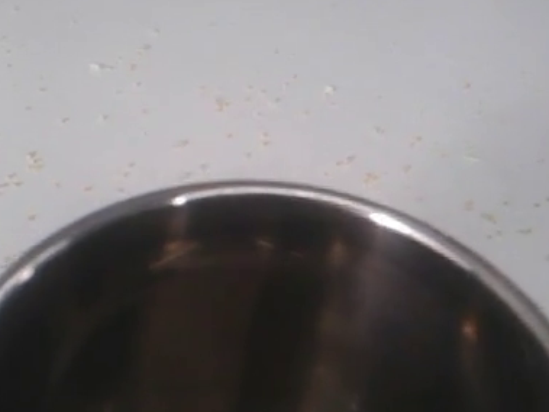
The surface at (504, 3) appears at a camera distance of 34.0 cm.
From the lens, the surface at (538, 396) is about 10.8 cm away.
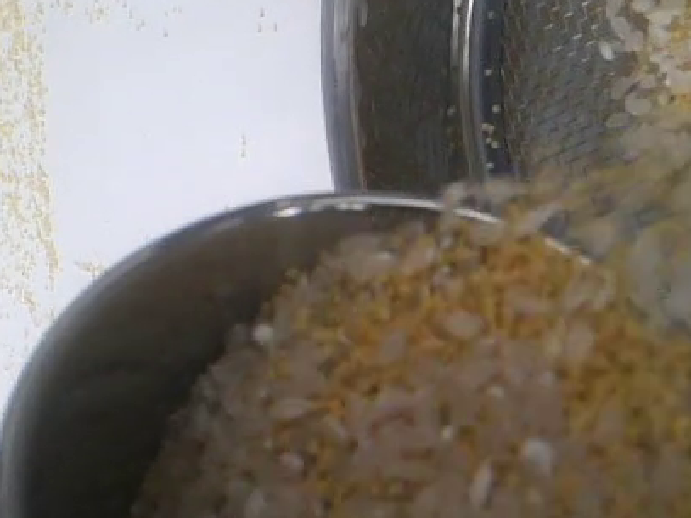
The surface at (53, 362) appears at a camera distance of 9.0 cm.
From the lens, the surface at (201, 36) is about 27.3 cm away.
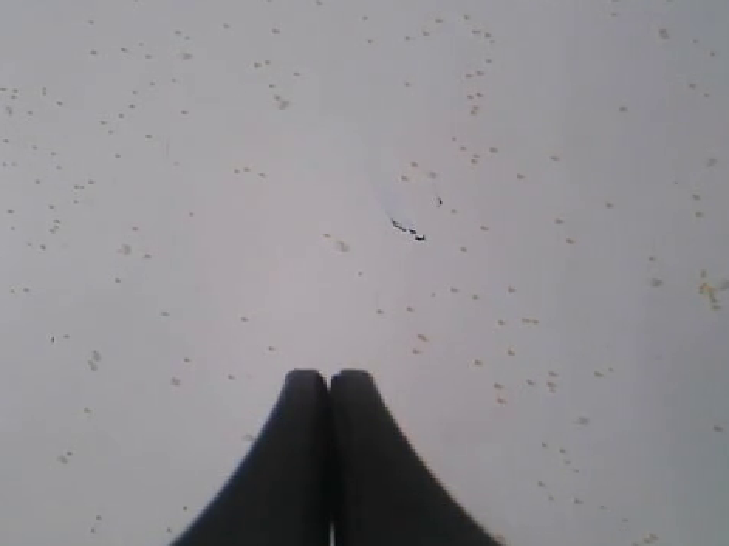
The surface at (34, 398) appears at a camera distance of 33.6 cm.
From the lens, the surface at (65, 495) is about 33.1 cm away.
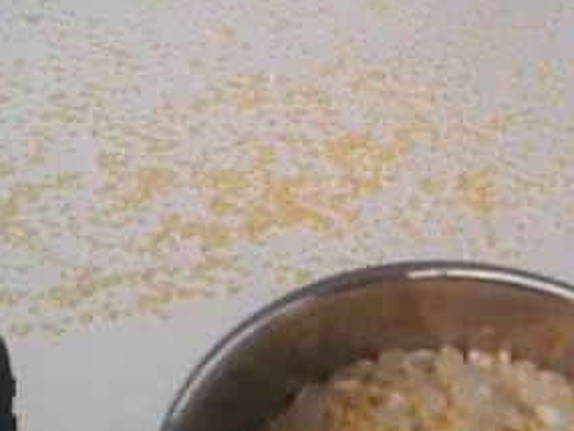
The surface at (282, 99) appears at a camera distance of 30.4 cm.
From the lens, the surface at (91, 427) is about 20.2 cm away.
